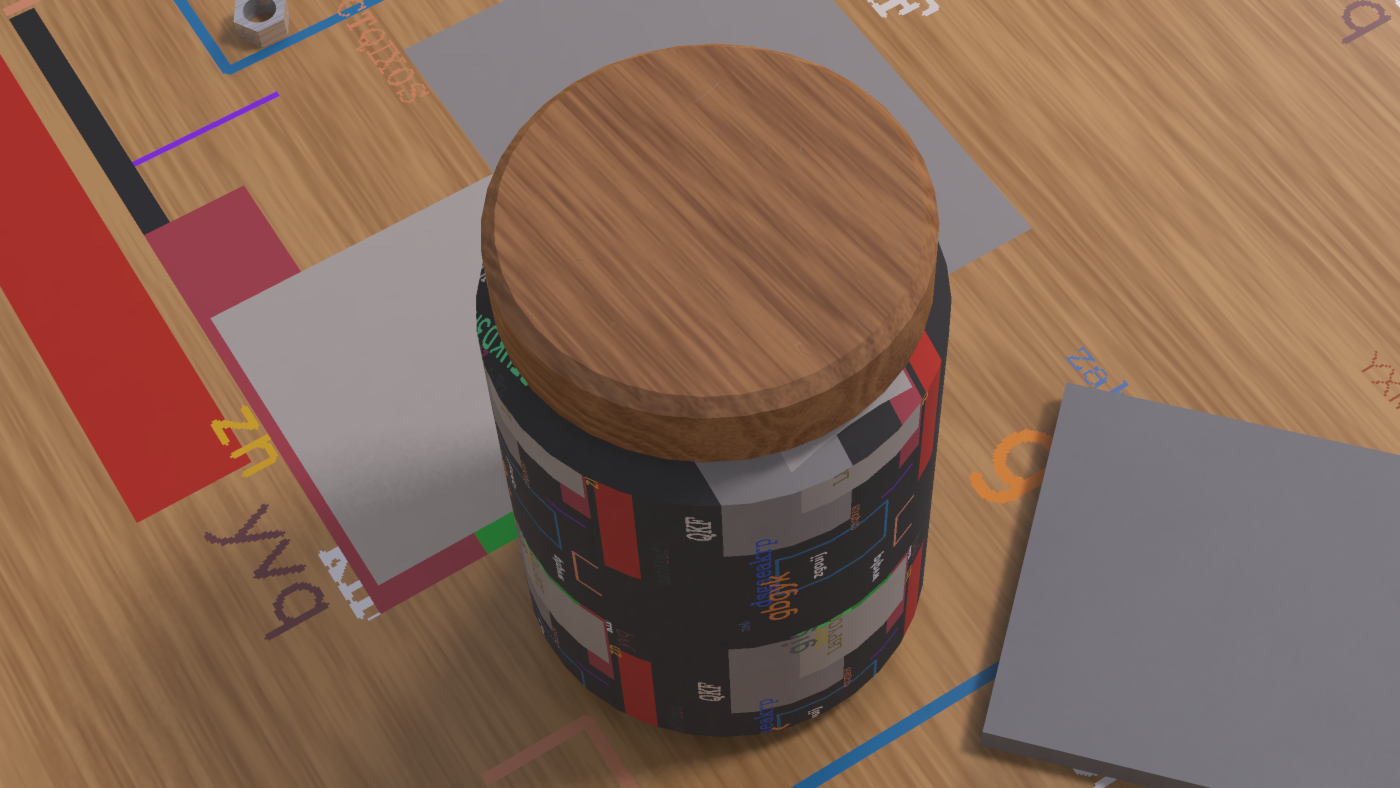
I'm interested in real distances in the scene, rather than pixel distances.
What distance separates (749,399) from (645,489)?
0.023 m

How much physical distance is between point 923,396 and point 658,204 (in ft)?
0.145

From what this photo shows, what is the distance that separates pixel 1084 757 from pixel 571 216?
12.7 cm

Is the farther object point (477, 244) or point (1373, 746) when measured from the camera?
point (477, 244)

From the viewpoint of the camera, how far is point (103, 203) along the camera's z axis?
447mm

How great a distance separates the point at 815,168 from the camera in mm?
320

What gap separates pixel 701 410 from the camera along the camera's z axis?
0.993 ft

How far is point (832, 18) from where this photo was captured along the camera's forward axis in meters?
0.465

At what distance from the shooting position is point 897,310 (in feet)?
1.013

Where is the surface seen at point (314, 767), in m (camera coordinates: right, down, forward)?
(-0.062, 0.060, 0.387)

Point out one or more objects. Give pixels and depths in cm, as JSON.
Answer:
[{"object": "jar", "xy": [717, 381], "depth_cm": 30.3}]

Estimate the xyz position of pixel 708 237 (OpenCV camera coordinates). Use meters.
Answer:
(0.001, -0.020, 0.315)

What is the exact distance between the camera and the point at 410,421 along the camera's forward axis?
0.421 metres

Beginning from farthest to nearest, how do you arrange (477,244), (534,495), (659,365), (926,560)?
1. (477,244)
2. (926,560)
3. (534,495)
4. (659,365)

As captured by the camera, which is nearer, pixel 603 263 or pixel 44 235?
pixel 603 263

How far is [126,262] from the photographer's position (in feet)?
1.444

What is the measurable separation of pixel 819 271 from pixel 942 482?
4.22 inches

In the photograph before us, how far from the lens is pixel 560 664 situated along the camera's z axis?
15.57 inches
